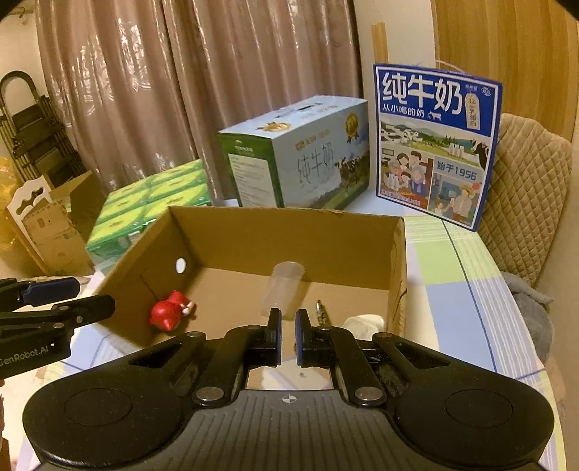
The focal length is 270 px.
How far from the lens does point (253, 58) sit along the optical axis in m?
1.04

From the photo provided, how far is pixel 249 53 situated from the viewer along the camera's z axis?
1033 millimetres

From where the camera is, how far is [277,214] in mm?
331

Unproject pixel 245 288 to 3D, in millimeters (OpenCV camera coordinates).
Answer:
(-67, 57, 413)

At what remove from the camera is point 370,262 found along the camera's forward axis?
13.37 inches

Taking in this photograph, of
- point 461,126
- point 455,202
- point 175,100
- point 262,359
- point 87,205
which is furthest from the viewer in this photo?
point 175,100

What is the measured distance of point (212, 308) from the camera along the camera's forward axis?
1.288ft

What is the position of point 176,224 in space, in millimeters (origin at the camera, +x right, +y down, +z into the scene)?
(-177, -41, 399)

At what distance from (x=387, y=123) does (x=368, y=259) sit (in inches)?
10.65

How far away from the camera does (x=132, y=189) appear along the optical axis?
0.56m

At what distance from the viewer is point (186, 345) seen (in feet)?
0.26

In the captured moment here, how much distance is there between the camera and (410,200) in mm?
495

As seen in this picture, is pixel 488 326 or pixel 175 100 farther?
pixel 175 100

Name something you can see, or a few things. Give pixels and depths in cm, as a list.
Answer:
- counter [467,290]: 34.1 cm

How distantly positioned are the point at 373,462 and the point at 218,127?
145.2cm

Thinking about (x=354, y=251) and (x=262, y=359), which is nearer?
(x=262, y=359)

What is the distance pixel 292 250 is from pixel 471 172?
0.33 m

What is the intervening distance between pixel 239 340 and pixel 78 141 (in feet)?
6.56
